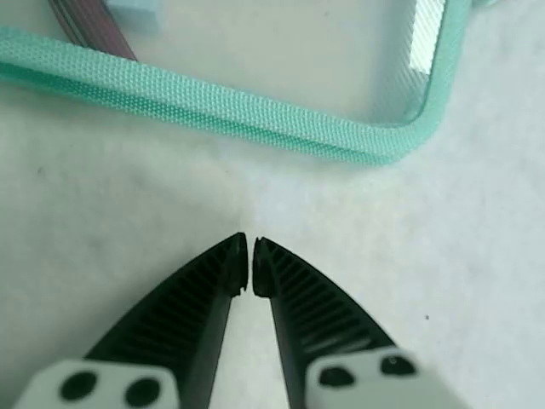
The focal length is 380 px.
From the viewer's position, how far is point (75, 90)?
0.440ft

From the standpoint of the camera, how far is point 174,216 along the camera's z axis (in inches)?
5.42

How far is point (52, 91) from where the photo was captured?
5.31 inches

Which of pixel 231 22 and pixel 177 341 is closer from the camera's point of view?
pixel 177 341

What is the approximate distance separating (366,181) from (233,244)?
0.058 m

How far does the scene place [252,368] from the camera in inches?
5.35

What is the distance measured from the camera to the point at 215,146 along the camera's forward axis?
0.465 ft

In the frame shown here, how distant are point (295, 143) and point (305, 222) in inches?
1.18

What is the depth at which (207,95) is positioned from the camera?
13.3 cm

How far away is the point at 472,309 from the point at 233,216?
0.098 metres

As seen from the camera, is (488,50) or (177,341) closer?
(177,341)

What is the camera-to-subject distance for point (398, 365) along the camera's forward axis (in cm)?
8.0

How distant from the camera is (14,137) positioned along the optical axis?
5.26 inches

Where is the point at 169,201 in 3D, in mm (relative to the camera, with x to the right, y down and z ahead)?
(-40, -1, 138)

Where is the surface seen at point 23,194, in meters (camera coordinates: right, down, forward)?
(-0.088, -0.003, 0.132)

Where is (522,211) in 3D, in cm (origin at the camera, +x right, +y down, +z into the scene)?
(9.5, 0.3, 15.2)

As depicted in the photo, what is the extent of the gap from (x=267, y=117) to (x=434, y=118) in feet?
0.215

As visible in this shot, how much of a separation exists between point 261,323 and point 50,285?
2.87 inches

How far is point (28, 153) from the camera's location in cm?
13.4

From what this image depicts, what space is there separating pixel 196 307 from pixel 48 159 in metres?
0.080

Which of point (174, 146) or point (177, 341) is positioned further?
point (174, 146)
